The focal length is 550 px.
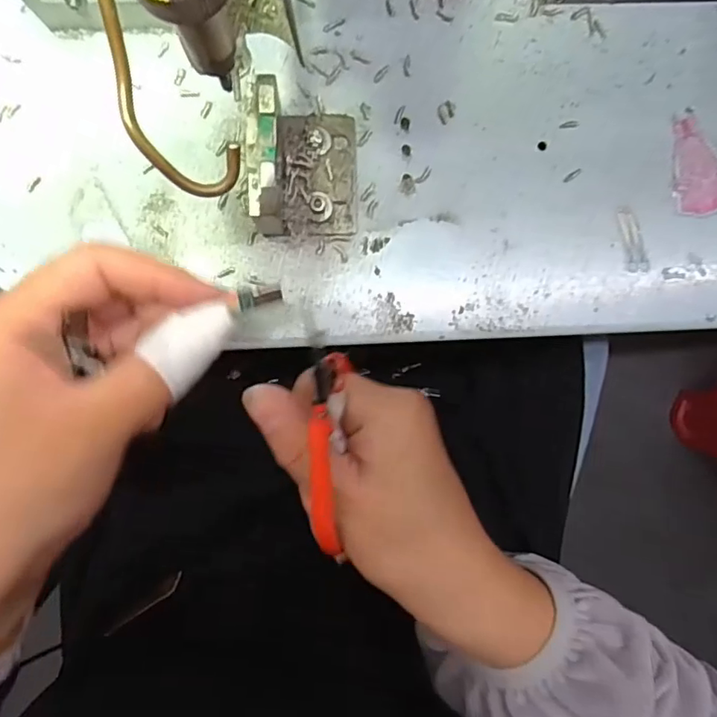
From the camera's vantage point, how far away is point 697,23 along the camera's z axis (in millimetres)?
243

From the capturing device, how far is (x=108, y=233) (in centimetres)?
23.2

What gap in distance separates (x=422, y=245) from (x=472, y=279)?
26mm

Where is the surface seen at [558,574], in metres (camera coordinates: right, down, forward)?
(0.095, 0.102, 0.262)

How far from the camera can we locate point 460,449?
46.3cm

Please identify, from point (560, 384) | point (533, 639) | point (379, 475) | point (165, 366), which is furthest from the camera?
point (560, 384)

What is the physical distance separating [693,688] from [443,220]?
241 millimetres

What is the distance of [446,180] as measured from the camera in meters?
0.24

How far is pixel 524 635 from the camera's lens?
0.22 meters

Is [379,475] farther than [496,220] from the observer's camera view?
No

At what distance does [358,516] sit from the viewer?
0.20 m

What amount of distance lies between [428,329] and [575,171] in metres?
0.09

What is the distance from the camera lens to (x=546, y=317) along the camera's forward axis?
9.59 inches

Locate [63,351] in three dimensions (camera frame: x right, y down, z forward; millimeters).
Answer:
(-88, -2, 166)

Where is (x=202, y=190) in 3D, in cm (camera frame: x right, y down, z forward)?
(-4.7, -5.1, 16.7)

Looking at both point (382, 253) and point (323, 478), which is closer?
point (323, 478)

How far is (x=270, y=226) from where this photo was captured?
0.764ft

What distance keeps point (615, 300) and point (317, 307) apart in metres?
0.13

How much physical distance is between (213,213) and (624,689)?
9.84 inches

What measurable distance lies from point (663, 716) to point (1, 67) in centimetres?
39.3

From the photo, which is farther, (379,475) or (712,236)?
(712,236)

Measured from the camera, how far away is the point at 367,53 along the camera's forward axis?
23.6 centimetres

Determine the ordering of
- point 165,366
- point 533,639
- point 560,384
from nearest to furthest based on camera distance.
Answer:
point 165,366
point 533,639
point 560,384
